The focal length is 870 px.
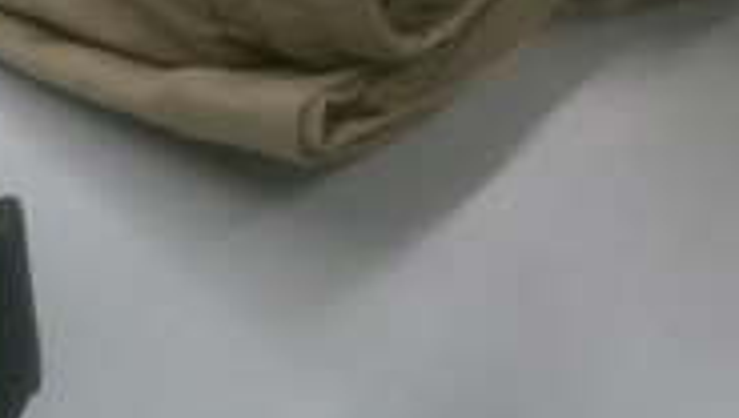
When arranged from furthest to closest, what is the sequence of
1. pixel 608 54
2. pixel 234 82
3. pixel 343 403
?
pixel 608 54 → pixel 234 82 → pixel 343 403

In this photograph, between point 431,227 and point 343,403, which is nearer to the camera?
point 343,403

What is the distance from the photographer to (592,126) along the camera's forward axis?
0.707 ft

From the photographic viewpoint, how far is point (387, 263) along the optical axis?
0.182 m

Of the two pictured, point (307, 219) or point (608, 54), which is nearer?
point (307, 219)

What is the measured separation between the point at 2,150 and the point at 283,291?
76 mm

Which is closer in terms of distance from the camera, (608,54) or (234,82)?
(234,82)

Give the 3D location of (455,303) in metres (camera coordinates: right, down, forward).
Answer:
(0.017, 0.019, 0.176)

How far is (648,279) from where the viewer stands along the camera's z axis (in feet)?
0.603

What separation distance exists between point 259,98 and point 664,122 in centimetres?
10.6

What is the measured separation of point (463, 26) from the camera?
0.191 meters

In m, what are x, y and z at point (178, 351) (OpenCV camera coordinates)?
(-0.036, 0.027, 0.164)

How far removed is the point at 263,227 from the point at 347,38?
4.4 centimetres

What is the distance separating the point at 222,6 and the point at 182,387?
3.16 inches

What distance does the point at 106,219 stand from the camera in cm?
18.5

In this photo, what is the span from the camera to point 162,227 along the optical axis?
185 mm

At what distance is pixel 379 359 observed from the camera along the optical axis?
166 mm

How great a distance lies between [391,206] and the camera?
0.193 m

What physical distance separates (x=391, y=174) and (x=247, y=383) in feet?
0.204

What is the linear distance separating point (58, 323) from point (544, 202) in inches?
4.17

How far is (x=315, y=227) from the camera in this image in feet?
0.615

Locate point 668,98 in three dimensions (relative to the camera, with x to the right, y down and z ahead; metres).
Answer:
(0.076, -0.028, 0.225)

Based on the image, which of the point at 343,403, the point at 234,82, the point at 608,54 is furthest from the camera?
the point at 608,54
